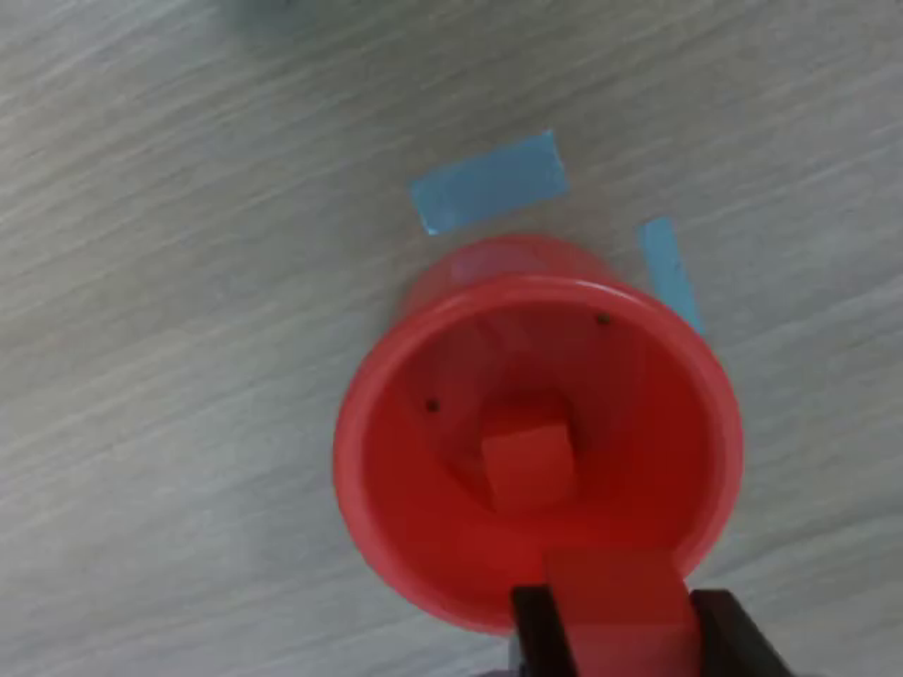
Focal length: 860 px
the blue tape scrap near (474, 189) - width ... 1.8 centimetres.
the blue tape scrap near (474, 189) long side ... 4.4 centimetres.
measured depth of the blue tape scrap near (474, 189) ... 25.1 centimetres.
